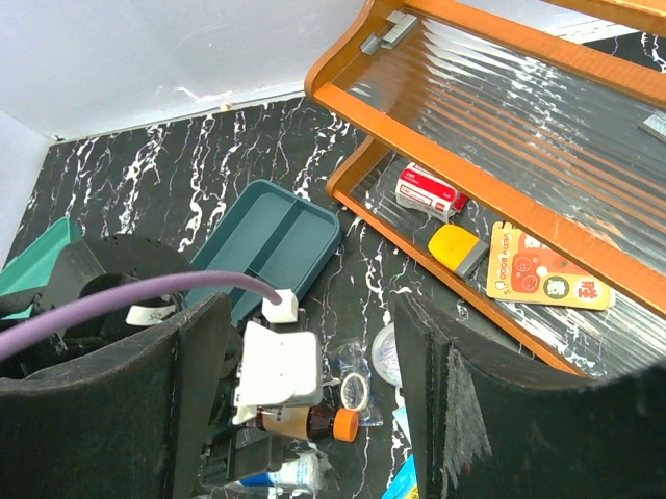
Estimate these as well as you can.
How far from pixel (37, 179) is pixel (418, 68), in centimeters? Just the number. 76
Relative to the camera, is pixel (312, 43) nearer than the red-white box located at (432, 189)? No
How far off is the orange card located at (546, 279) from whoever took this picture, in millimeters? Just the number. 386
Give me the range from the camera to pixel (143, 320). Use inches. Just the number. 9
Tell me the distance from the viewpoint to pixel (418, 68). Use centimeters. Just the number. 36
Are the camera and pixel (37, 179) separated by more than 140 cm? No
